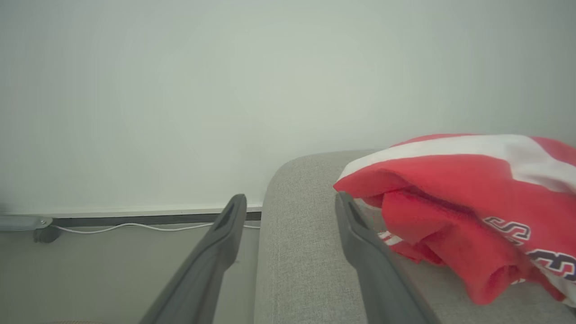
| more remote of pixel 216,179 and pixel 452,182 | Pixel 216,179 |
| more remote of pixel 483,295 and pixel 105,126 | Pixel 105,126 |
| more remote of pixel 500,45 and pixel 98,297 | Pixel 98,297 |
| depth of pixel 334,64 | 478mm |
